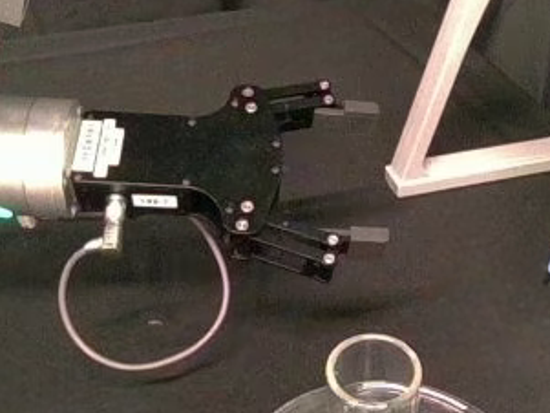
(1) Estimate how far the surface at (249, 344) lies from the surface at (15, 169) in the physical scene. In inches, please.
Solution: ~6.2 inches
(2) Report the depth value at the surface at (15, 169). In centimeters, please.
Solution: The surface at (15, 169) sits about 32.9 centimeters away.
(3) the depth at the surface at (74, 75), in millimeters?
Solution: The depth is 670 millimeters.
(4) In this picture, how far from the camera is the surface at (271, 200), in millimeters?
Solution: Roughly 336 millimeters from the viewpoint.
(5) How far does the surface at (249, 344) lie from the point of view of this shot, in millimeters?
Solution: About 404 millimeters.
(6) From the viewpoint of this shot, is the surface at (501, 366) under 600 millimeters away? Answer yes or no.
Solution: Yes.
